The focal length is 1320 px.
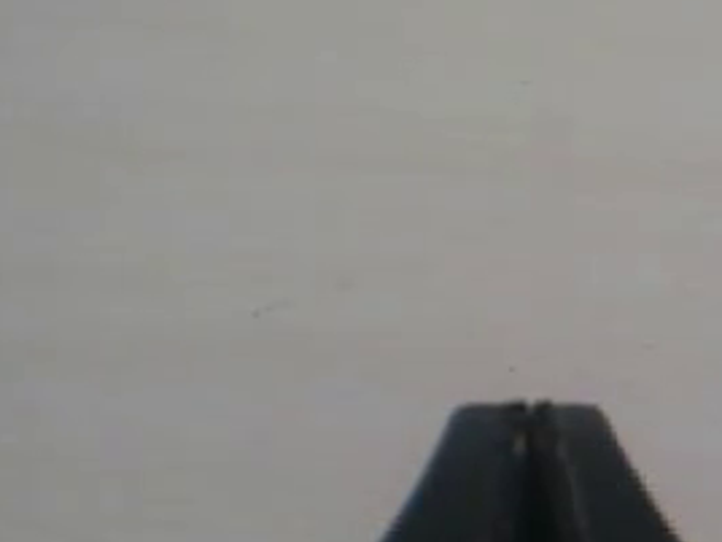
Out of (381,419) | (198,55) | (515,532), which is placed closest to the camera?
(515,532)

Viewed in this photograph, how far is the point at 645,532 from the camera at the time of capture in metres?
0.09

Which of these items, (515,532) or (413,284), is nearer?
(515,532)

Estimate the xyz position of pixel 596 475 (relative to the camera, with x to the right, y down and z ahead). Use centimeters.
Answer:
(1.8, 1.6, 10.1)

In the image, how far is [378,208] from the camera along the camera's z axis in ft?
1.38

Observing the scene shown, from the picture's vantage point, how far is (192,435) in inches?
13.70

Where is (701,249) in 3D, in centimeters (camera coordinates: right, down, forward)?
(10.8, -0.6, 41.2)

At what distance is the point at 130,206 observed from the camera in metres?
0.42

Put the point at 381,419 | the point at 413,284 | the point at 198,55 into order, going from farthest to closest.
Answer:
the point at 198,55
the point at 413,284
the point at 381,419

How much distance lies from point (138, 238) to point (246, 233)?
31 mm

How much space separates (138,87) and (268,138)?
0.05 metres

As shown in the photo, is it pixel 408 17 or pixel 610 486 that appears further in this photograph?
pixel 408 17

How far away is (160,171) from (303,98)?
0.06 m

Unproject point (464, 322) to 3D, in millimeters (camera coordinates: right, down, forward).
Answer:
(30, 15, 382)

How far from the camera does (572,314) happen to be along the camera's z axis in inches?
15.23

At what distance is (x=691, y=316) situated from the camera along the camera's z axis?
38.8 cm

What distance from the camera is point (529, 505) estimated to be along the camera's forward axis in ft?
0.32

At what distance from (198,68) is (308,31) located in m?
0.05

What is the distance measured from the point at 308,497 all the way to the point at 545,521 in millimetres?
242

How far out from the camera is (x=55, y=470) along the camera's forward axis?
1.111 feet

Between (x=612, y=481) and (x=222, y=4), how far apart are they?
0.43m

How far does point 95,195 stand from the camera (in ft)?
1.38
